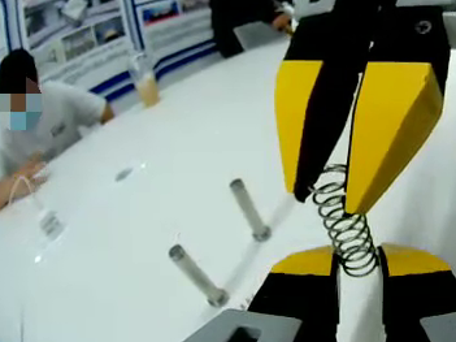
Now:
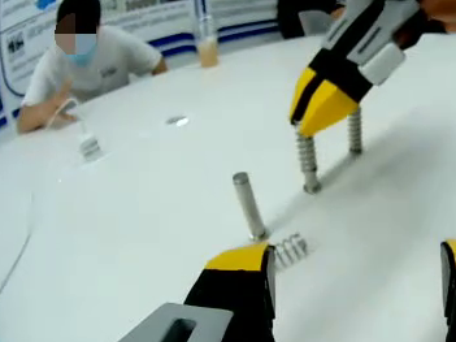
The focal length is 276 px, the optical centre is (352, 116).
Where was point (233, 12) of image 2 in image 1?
[170, 40]
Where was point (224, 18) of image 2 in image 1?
[162, 48]
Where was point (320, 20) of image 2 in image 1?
[259, 30]
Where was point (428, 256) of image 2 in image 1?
hidden
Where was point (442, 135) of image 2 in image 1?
hidden
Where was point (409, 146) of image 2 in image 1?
hidden
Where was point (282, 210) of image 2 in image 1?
[236, 264]
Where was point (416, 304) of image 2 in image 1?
out of view
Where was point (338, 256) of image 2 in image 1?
hidden
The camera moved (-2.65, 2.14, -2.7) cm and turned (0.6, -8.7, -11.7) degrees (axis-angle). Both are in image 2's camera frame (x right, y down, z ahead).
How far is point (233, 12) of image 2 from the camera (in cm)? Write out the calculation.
In image 1: (170, 40)
Lens distortion: too large to triangulate
Depth by eye ≈ 219.1 cm
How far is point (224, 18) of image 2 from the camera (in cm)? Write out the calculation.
In image 1: (162, 48)
Lens distortion: too large to triangulate
Depth by eye ≈ 213.6 cm
